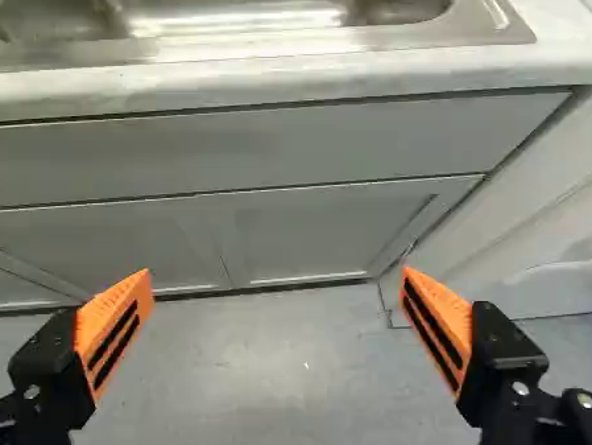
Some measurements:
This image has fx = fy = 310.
| closer one (the spot at pixel 489,431, the spot at pixel 472,21) | spot at pixel 489,431 |
| range the spot at pixel 168,328 to the spot at pixel 489,431 (cm) | 101.5 |
| the spot at pixel 472,21 → the spot at pixel 140,243 length (cm) | 60.3 |
